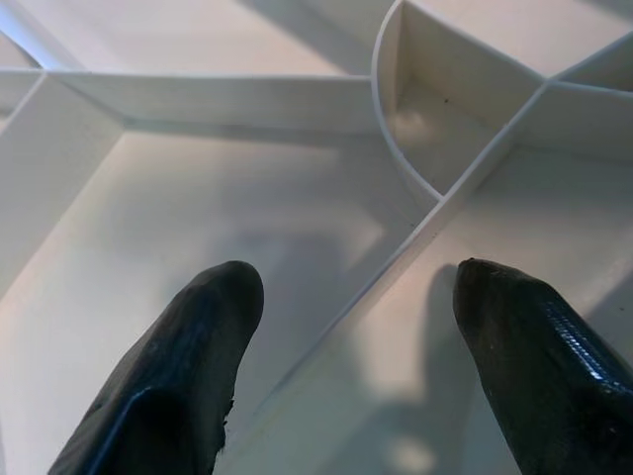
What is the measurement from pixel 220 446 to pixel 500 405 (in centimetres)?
5.5

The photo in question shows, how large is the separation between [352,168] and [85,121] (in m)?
0.110

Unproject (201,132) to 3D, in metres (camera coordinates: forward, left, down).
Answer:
(0.157, 0.047, -0.041)

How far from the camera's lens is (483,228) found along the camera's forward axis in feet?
0.367

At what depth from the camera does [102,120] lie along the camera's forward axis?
0.533 feet

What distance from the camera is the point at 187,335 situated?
67 millimetres

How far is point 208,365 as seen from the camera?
0.226 feet

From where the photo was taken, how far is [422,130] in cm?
12.5

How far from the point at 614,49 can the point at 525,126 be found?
2.2cm

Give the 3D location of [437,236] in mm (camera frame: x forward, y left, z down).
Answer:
(116, -34, 0)

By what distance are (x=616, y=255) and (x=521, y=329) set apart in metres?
0.049

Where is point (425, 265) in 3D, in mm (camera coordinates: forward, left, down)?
(115, -30, 8)

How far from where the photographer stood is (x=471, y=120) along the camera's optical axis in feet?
0.396

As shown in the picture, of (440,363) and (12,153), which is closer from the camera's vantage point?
(440,363)

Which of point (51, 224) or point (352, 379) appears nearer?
point (352, 379)

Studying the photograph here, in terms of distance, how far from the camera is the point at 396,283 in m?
0.117

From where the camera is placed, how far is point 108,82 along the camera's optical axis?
5.50 inches

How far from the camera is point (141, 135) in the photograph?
6.57 inches

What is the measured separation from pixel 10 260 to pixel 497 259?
18.5cm

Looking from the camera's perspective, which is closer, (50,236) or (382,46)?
(382,46)

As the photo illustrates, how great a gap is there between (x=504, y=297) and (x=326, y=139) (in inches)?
3.20

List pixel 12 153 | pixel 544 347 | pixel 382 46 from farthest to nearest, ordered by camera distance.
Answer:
1. pixel 12 153
2. pixel 382 46
3. pixel 544 347

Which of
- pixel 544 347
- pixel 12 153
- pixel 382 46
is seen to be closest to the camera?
pixel 544 347
